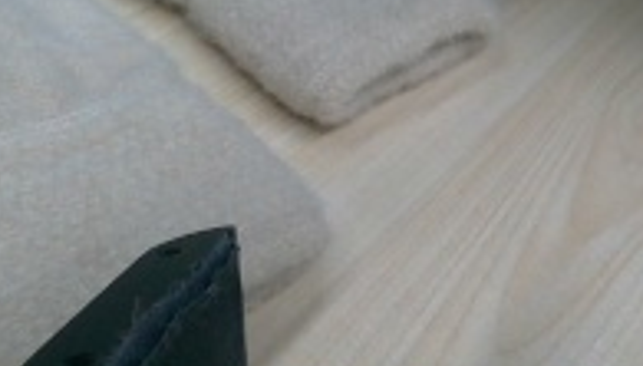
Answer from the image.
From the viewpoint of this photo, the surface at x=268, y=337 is 14.6 centimeters away.
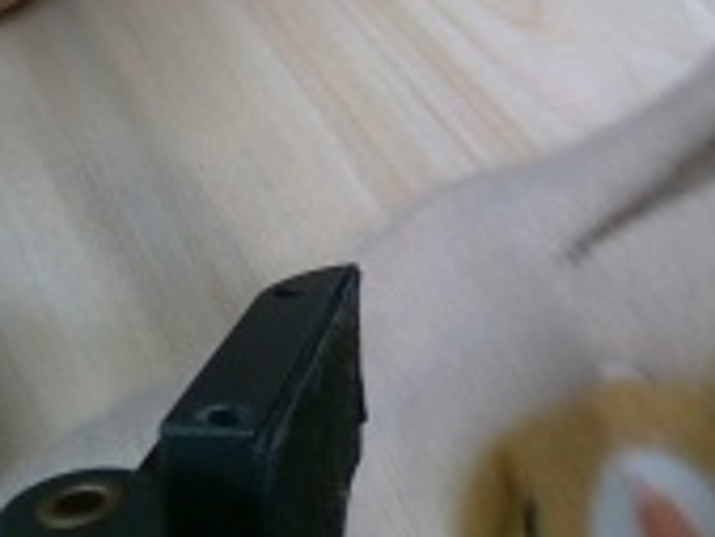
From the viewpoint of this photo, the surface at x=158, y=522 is 6.7 centimeters away.
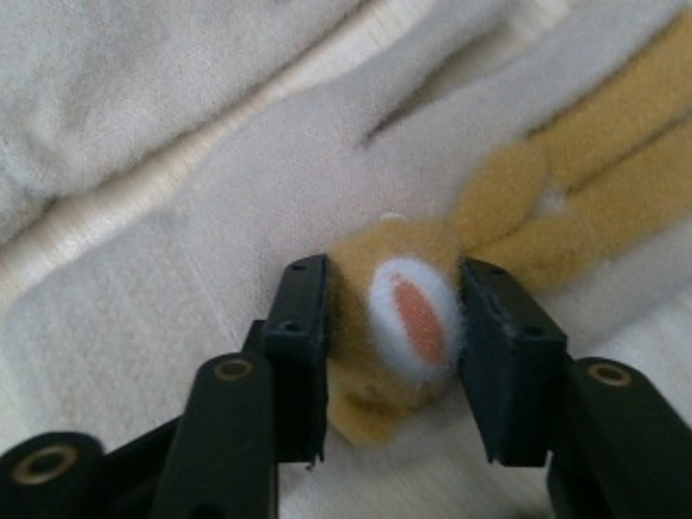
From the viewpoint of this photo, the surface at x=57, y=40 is 13.2 centimeters away.
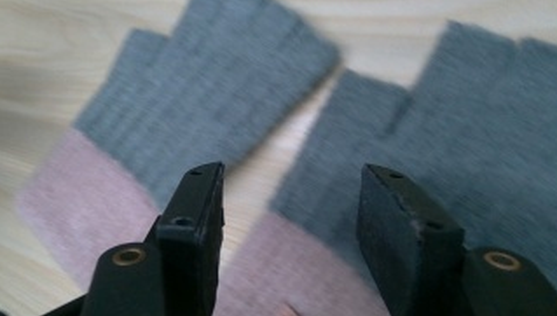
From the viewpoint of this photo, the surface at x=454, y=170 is 12.9 centimeters away.
